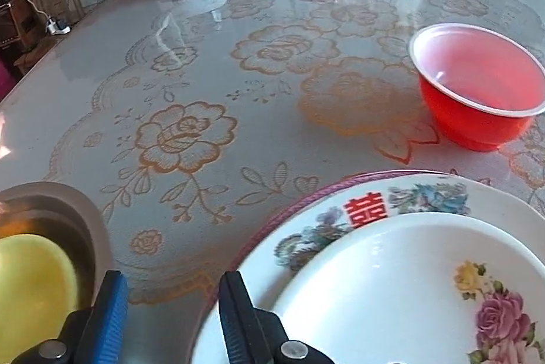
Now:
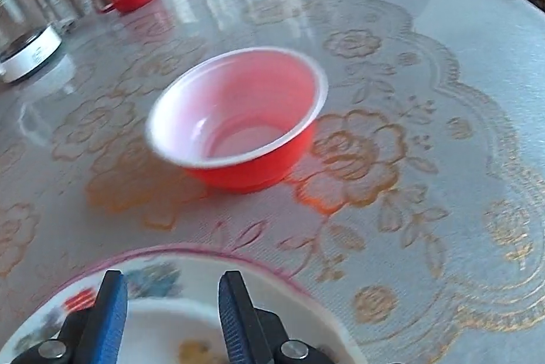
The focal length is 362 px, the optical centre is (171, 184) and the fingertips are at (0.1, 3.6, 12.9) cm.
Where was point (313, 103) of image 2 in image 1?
out of view
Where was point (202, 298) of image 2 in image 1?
[490, 223]
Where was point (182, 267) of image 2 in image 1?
[469, 192]
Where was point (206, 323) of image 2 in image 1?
[504, 245]
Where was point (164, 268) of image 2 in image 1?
[454, 188]
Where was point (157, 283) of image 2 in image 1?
[449, 201]
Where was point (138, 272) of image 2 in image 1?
[428, 187]
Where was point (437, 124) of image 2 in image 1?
out of view
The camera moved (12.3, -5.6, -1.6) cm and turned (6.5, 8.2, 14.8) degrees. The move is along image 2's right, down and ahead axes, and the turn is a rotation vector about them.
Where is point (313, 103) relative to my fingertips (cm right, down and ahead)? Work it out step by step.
Match in image 1: out of view, so can't triangulate
Depth ≈ 19.7 cm
Right of the camera ≈ 8.3 cm
Down from the camera ≈ -4.7 cm
Offset = (right, down, depth) − fingertips = (8.3, -4.7, 19.7) − (0.1, 3.6, 12.9) = (8.2, -8.3, 6.8) cm
Between the fingers? no
